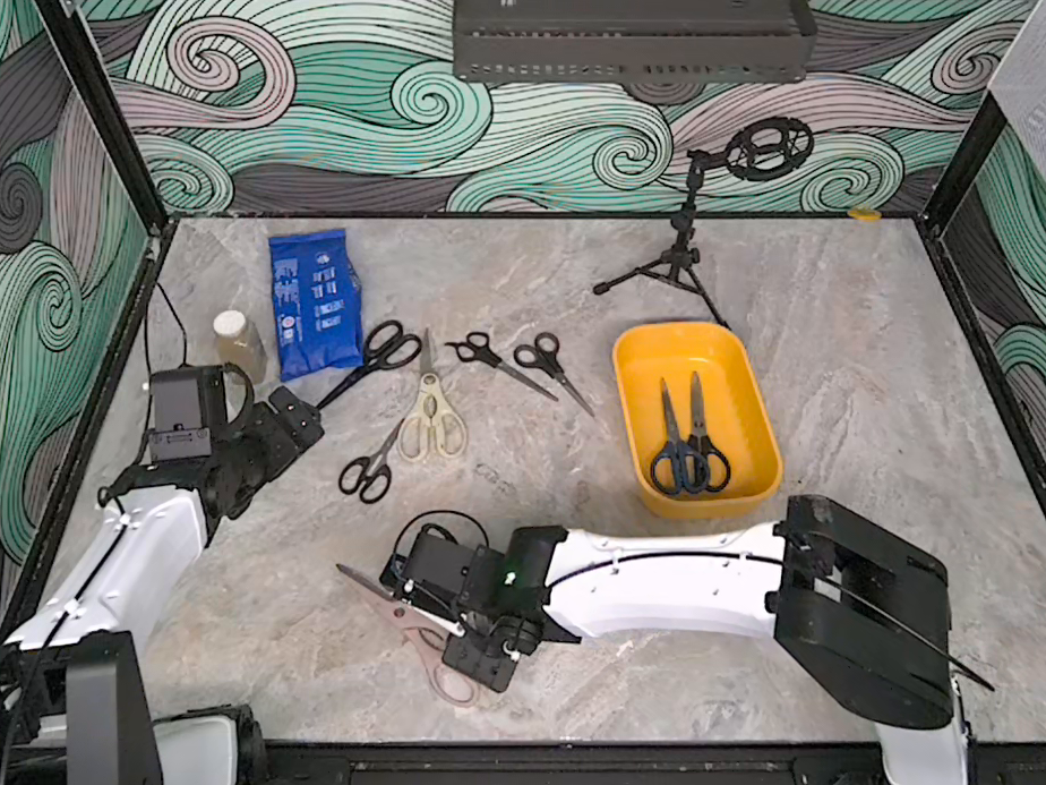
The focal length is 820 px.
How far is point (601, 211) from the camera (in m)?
1.284
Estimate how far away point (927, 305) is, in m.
1.134
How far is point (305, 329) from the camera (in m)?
1.070
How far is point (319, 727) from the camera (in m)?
0.793
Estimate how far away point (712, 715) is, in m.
0.801
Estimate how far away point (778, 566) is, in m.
0.488
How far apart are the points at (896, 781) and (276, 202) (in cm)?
104.4
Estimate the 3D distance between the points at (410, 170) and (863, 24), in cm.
63.9
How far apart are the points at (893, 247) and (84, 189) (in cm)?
113.5
